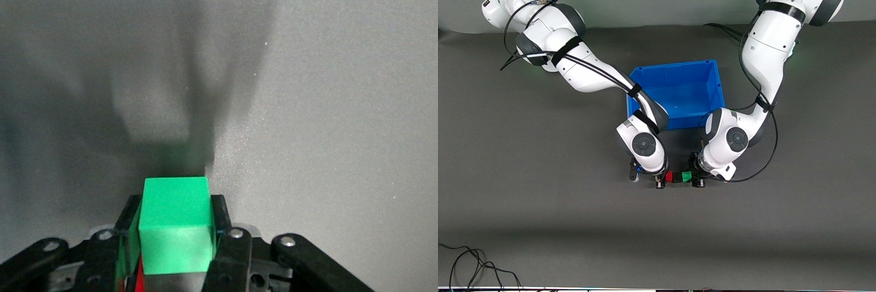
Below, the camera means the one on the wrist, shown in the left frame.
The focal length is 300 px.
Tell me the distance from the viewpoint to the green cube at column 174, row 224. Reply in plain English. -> Roughly 133 mm from the viewpoint.
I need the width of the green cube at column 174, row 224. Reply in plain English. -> About 34 mm.
